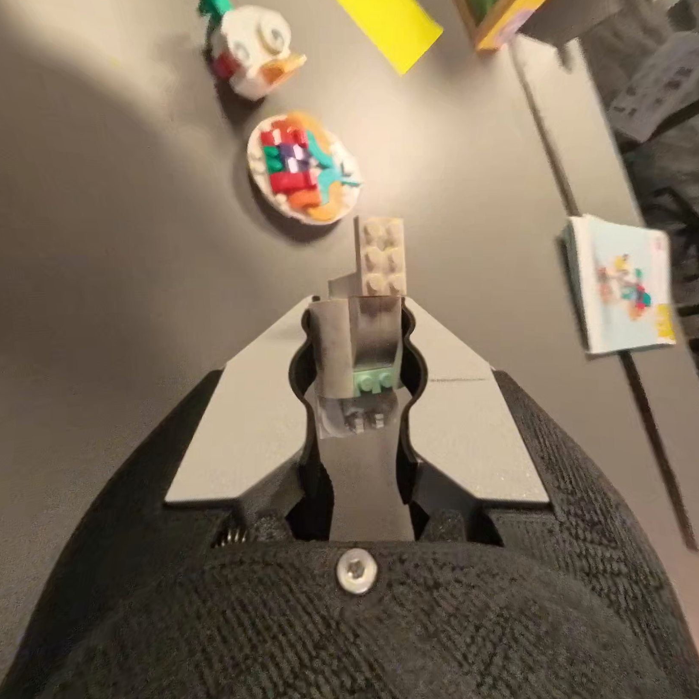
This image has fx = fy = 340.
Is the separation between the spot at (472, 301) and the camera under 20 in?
yep
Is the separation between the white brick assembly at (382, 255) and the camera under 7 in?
yep
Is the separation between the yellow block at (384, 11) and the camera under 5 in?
nope
